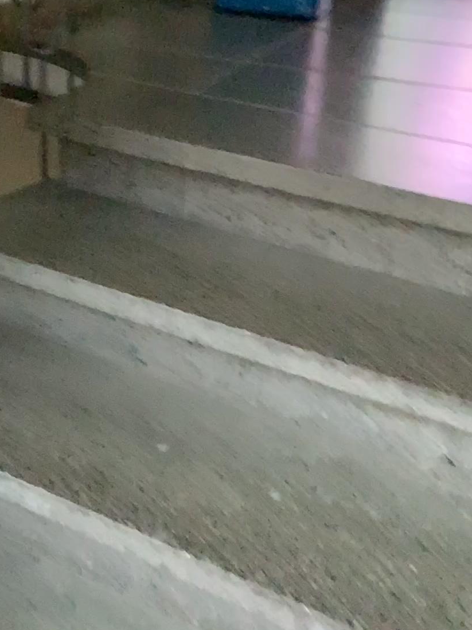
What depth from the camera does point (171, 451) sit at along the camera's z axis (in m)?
1.36

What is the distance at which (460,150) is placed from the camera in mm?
1748

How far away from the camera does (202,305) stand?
1.43 meters

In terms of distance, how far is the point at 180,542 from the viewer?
3.94 ft

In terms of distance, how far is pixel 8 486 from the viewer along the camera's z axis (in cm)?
129

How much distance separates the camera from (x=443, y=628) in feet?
3.63

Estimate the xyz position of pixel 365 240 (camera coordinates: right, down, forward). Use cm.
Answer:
(22, -13, 161)

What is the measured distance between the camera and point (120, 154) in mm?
1790

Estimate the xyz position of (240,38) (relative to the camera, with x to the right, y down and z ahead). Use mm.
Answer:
(14, -810, 2665)

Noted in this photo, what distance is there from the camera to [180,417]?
1.44m

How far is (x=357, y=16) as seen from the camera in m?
3.38

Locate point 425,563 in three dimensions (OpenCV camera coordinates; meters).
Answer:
(0.24, 0.31, 1.20)

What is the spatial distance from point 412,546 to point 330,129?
90 cm

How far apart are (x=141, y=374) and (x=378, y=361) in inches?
16.1

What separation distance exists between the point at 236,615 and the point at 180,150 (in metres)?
0.86
